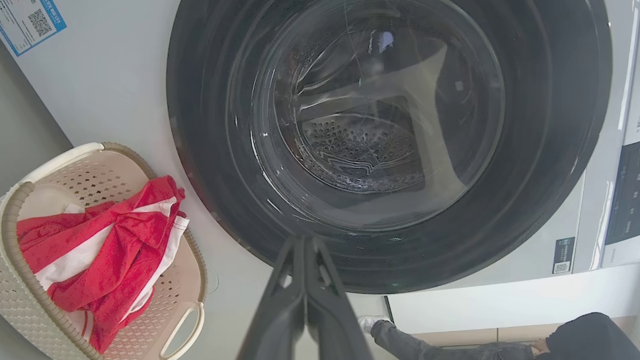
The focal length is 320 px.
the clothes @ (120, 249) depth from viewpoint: 29 cm
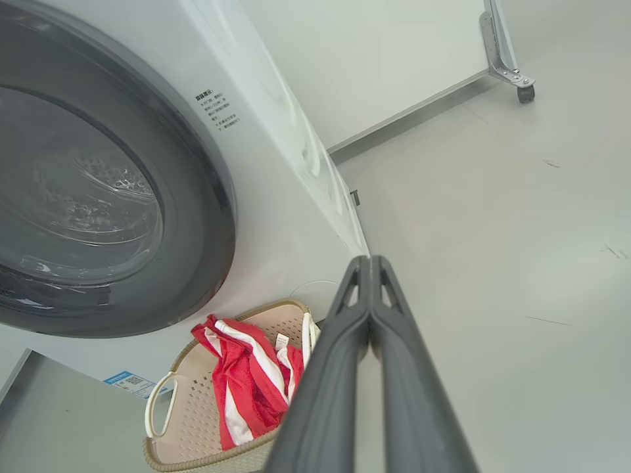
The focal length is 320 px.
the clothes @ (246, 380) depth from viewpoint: 51 cm
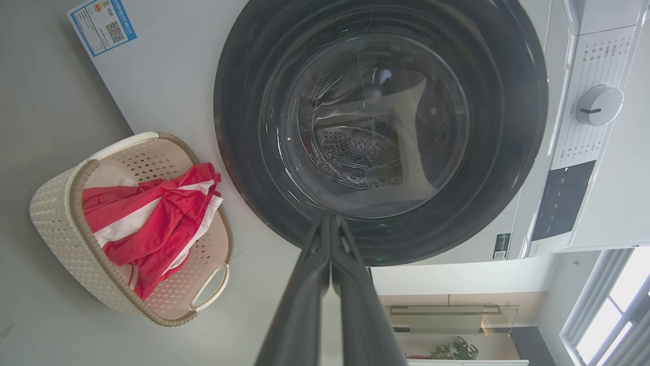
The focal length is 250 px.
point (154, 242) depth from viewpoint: 30 cm
